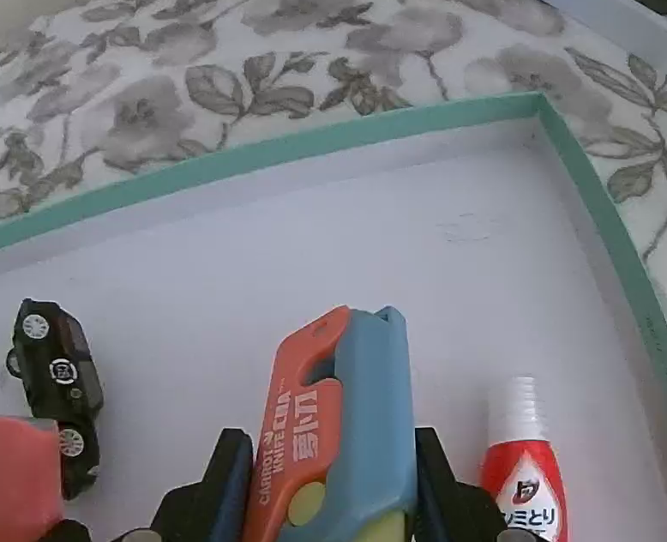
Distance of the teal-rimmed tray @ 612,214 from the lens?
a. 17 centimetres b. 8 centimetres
a. 17 centimetres
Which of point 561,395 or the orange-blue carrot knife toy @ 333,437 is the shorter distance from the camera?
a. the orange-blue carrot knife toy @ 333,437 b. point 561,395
a. the orange-blue carrot knife toy @ 333,437
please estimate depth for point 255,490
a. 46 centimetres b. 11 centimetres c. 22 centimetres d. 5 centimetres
b. 11 centimetres
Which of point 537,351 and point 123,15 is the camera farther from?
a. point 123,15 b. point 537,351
a. point 123,15
